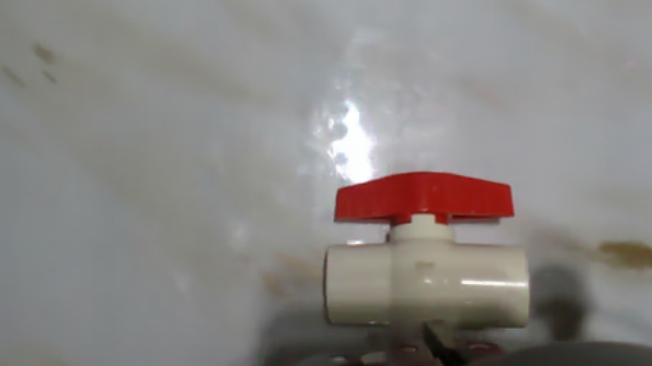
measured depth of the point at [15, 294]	28.2 cm
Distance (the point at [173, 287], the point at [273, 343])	5.0 cm
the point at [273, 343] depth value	28.2 cm
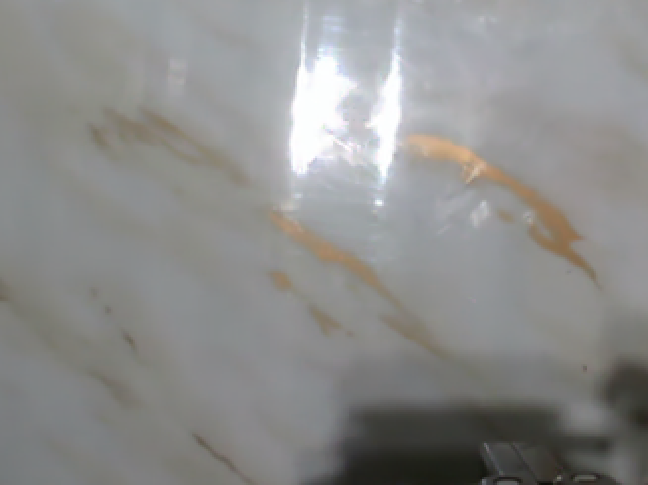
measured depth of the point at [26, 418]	42.4 cm
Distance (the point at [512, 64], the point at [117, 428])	25.0 cm
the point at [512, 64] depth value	41.4 cm
